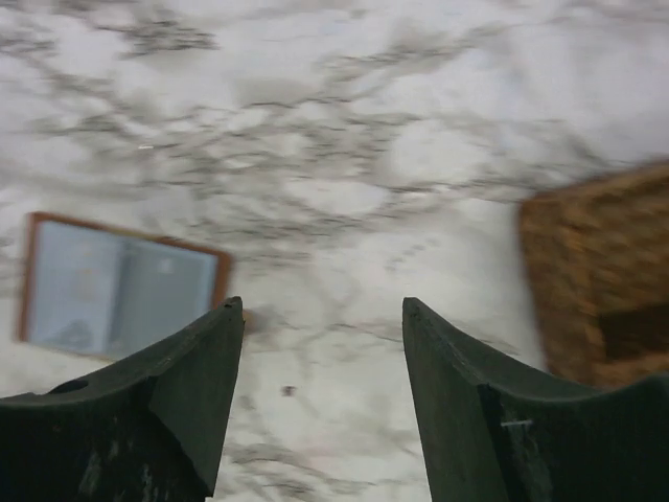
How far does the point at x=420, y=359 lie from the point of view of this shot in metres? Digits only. 0.117
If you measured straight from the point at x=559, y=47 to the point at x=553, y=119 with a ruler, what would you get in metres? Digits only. 0.048
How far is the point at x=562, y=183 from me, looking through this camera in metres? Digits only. 0.283
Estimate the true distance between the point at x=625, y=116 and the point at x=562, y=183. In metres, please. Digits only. 0.060
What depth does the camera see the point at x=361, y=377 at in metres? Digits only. 0.305
